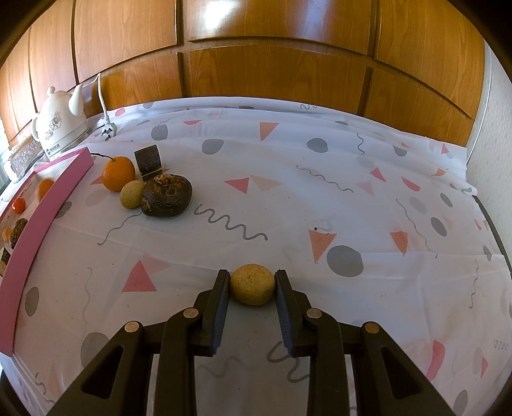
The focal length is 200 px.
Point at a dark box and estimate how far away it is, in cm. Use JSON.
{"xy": [149, 162], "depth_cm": 17.9}
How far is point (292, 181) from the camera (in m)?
0.194
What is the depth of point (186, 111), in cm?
33.0
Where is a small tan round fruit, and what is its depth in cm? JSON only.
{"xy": [252, 284], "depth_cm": 10.5}
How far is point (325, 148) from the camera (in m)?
0.239
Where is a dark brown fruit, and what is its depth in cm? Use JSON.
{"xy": [167, 195], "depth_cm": 14.9}
